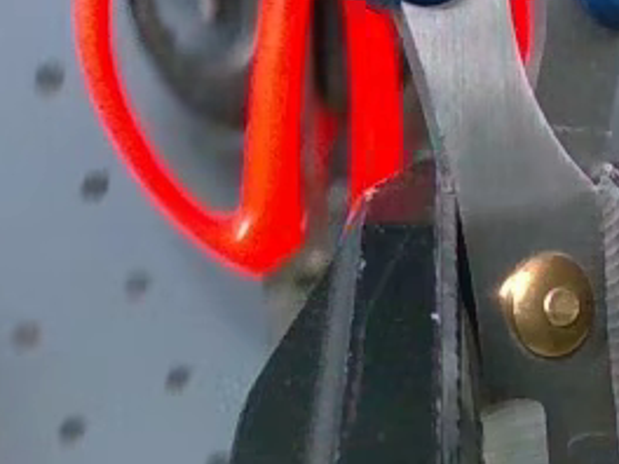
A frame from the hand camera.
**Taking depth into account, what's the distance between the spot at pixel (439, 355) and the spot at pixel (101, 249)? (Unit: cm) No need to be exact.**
16 cm

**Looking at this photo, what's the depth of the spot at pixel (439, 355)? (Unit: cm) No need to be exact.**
7 cm

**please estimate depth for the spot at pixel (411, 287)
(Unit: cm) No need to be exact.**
7 cm

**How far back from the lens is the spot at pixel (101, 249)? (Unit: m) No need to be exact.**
0.22 m

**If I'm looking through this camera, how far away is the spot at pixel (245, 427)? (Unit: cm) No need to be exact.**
7 cm

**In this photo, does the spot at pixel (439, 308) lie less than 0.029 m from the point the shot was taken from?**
no

